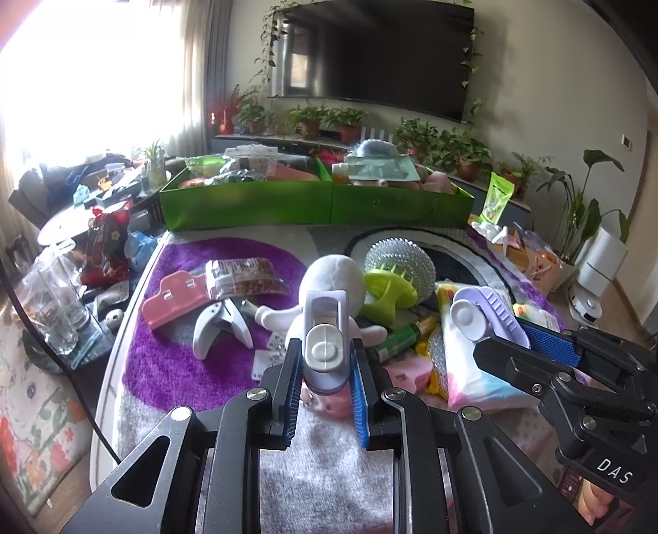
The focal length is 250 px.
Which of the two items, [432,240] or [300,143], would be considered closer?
[432,240]

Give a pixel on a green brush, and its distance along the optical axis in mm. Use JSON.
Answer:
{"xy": [386, 287], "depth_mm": 225}

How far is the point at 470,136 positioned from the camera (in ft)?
4.12

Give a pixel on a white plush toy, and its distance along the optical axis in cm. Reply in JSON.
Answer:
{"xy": [333, 279], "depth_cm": 21.2}

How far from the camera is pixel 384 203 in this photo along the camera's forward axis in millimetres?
384

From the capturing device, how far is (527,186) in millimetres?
1127

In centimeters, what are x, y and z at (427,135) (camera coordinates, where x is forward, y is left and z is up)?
(127.5, -61.1, 88.7)

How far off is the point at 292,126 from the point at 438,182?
5.531ft

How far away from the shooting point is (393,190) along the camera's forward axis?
0.37 metres

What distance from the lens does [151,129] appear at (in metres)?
1.68

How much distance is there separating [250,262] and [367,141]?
1.065 feet

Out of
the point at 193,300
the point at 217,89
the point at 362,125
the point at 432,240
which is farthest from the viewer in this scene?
the point at 217,89

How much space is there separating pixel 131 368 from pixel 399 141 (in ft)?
5.78

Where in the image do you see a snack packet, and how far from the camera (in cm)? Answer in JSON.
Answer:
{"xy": [246, 275], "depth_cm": 25.4}

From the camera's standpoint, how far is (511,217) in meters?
1.19

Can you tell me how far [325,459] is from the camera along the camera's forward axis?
14.1 cm

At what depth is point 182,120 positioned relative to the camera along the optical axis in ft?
6.17

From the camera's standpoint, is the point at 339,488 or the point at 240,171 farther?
the point at 240,171

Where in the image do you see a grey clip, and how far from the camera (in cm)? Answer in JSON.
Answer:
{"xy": [222, 324], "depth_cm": 21.4}

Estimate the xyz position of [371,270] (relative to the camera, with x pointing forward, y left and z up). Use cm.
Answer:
(23.3, -4.1, 1.0)

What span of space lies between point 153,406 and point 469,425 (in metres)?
0.21

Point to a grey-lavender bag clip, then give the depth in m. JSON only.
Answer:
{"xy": [324, 328], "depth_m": 0.105}

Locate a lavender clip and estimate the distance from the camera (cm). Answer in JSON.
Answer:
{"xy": [485, 316], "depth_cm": 10.9}
